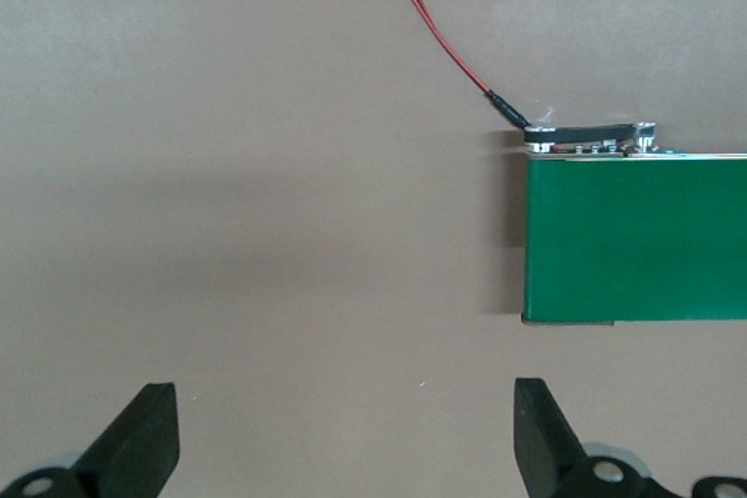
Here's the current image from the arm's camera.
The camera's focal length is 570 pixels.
### How far past the fingertips, in the pointing direction, is the long dark-green conveyor belt at column 691, row 238? No need to be exact. Reply in plain English.
It's 13 inches.

### left or right to line up w/ the long dark-green conveyor belt at column 691, row 238? Reply in plain English.
Looks like right.

